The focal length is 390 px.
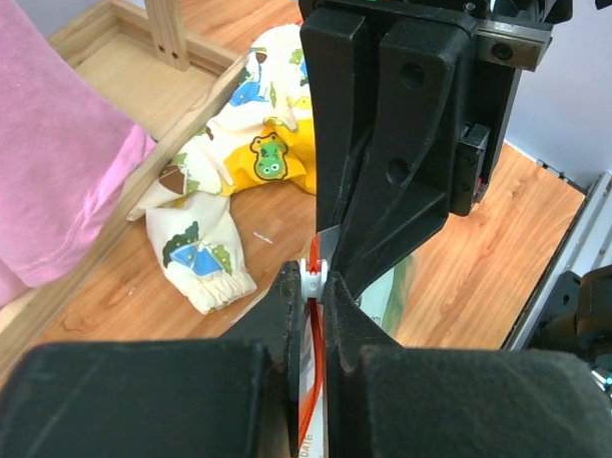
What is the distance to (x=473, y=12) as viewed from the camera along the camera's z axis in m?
0.112

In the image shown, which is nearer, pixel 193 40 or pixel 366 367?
pixel 366 367

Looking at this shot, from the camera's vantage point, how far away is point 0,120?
18.1 centimetres

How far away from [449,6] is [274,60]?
0.456m

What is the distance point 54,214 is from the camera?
9.14 inches

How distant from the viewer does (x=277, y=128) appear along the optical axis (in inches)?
18.49

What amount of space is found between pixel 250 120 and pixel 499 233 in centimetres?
35.9

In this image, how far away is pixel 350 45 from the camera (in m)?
0.116

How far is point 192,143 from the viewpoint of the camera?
18.72 inches

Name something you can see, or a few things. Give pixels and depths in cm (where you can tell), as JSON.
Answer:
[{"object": "orange-red zipper strip", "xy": [317, 371]}, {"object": "dinosaur-print cloth", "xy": [261, 157], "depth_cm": 47.5}]

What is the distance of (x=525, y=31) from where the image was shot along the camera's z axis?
0.348 feet

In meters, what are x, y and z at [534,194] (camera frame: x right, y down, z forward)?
(0.333, -0.050, 0.557)

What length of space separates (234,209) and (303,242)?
0.095m

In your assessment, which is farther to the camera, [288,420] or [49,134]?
[49,134]

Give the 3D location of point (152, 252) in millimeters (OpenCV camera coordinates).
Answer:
(-176, 27, 452)

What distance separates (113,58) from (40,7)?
0.098 meters

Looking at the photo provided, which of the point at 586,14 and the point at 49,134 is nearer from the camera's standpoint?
the point at 49,134

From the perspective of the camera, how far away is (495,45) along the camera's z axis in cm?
11.0
